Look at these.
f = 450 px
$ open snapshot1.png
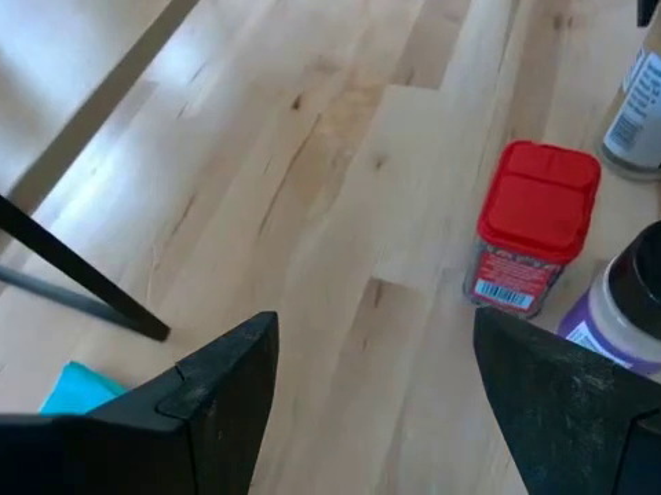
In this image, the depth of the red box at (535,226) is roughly 8.1 inches.
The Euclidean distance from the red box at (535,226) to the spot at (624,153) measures 5.3 inches.
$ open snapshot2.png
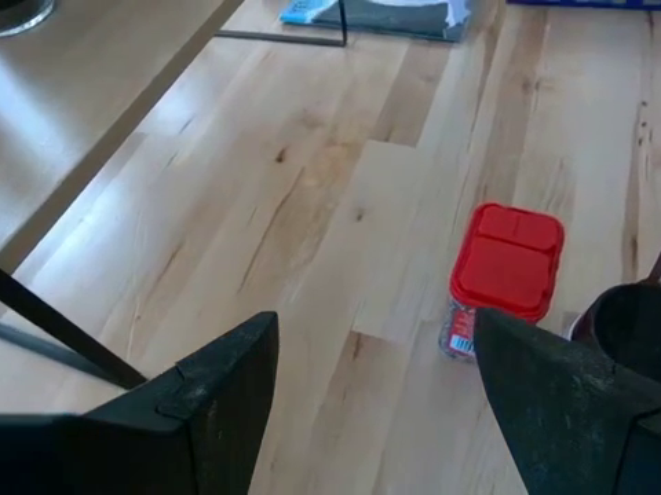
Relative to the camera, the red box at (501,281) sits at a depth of 8.5 inches.
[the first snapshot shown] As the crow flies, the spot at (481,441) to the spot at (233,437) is 8.0 inches.
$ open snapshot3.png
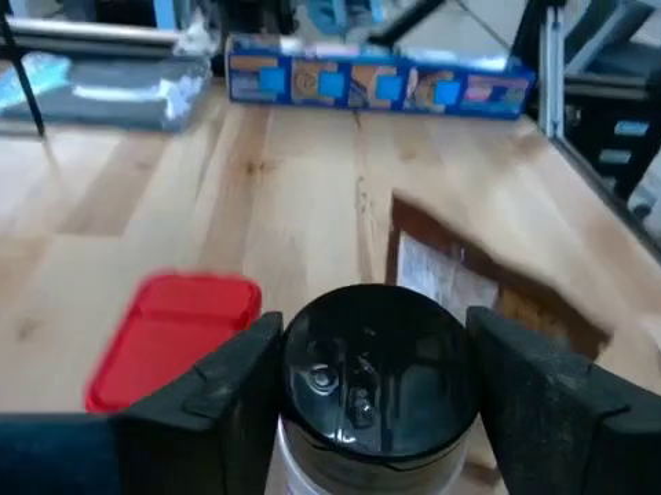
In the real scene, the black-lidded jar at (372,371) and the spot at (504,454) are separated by 1.2 inches, point to point.
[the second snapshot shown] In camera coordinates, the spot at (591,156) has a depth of 14.2 inches.
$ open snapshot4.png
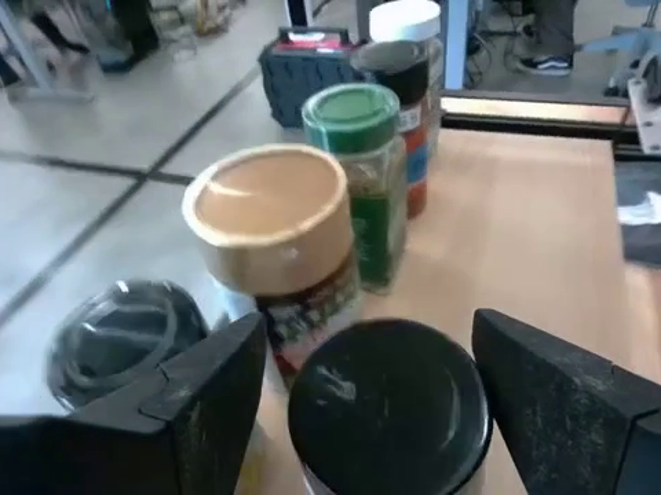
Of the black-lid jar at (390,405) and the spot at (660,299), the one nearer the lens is the black-lid jar at (390,405).
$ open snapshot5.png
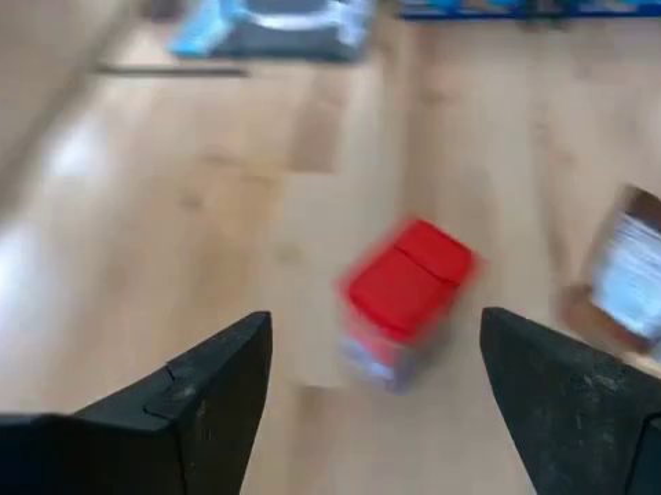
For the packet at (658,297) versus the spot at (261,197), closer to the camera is the packet at (658,297).
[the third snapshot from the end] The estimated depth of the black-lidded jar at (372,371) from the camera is 3.4 inches.
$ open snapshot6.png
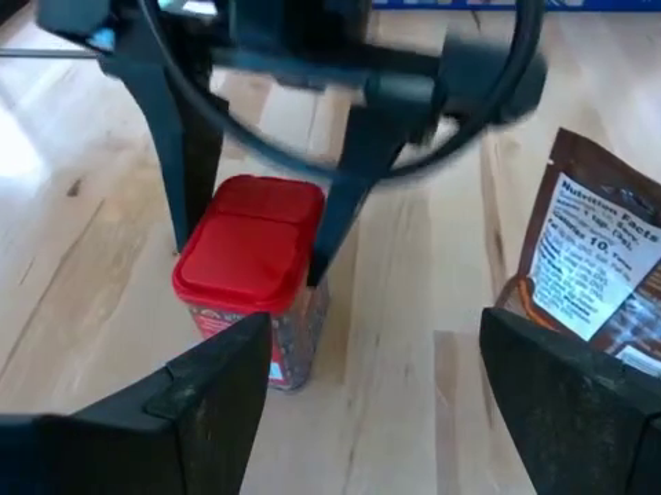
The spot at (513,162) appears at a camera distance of 12.3 inches.
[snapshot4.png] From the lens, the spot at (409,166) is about 10.6 inches away.
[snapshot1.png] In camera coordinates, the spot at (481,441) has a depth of 9.4 inches.
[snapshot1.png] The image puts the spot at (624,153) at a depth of 11.3 inches.
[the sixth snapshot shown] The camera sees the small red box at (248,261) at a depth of 6.4 inches.
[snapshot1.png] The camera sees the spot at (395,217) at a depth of 12.5 inches.
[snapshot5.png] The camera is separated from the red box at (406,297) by 8.4 inches.
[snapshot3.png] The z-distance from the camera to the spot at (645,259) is 13.6 inches.
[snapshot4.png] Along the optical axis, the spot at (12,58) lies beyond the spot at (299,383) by 123.0 inches.
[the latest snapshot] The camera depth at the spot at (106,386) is 8.7 inches.
